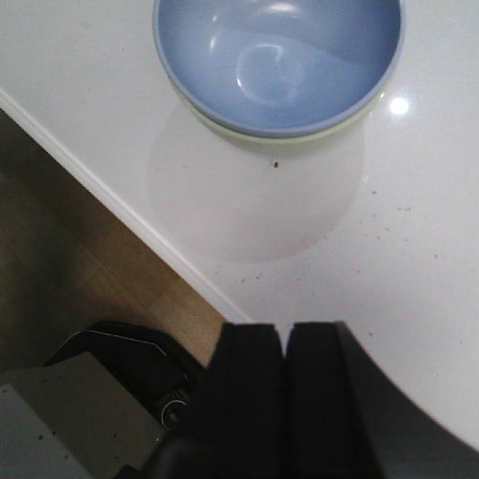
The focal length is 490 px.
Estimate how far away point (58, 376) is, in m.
0.760
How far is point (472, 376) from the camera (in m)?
0.278
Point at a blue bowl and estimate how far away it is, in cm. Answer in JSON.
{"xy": [288, 69], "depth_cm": 33.0}
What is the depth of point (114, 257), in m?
1.095
